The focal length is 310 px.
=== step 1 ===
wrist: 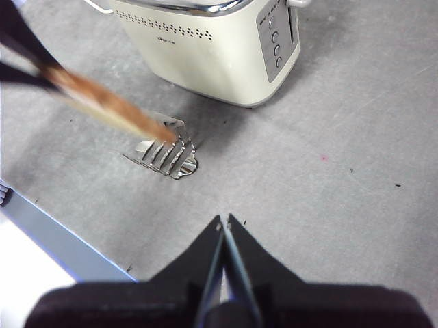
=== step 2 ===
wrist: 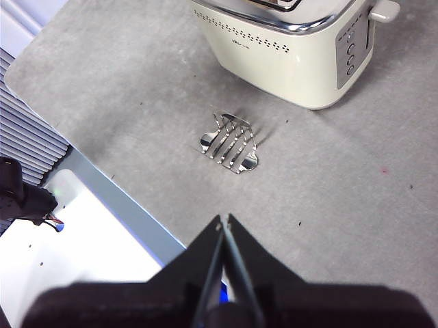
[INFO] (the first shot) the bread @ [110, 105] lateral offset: left: 10 cm
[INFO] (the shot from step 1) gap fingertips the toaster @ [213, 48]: 30 cm
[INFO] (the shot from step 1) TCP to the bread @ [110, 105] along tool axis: 16 cm
